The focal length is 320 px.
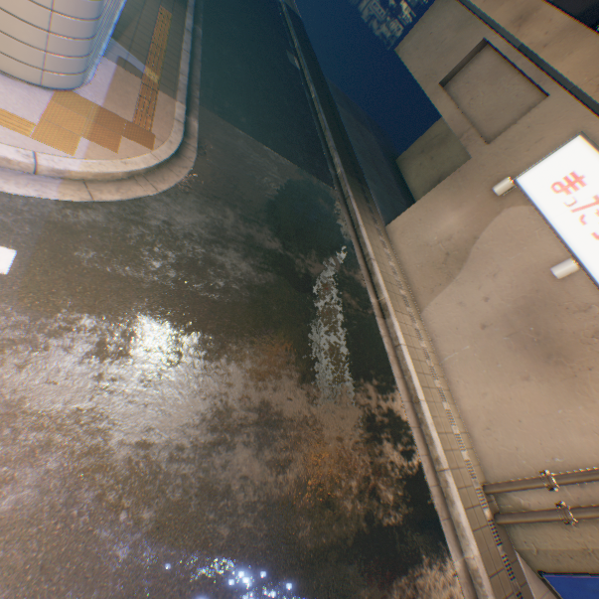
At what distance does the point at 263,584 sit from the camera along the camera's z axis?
3593mm

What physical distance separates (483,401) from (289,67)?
16.0 meters

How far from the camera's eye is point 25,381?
3.15 metres

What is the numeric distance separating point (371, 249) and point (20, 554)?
9.06 meters

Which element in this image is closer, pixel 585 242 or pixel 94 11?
pixel 94 11

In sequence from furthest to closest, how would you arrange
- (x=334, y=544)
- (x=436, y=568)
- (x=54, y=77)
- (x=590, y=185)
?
(x=590, y=185)
(x=436, y=568)
(x=54, y=77)
(x=334, y=544)

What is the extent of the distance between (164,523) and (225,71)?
1170cm

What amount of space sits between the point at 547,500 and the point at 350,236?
7551 millimetres

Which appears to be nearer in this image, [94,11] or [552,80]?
[94,11]

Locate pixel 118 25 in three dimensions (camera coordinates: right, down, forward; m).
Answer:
(-4.03, -6.12, 7.01)

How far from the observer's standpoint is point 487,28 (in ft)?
33.0

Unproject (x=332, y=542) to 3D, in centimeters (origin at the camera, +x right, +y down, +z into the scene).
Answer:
(45, 330, 436)

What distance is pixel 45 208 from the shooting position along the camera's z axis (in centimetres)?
413

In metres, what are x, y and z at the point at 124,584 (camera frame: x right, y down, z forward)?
(-1.58, 2.57, 2.89)

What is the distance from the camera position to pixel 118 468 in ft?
10.8

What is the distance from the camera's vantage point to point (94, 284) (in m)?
4.05

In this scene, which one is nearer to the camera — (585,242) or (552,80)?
(585,242)

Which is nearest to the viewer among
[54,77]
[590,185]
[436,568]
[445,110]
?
[54,77]

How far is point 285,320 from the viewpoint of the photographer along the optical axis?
598 centimetres

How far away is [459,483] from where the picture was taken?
653cm

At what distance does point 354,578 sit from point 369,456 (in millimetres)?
1701

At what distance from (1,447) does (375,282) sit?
7967 millimetres

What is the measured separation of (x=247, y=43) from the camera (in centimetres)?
1275
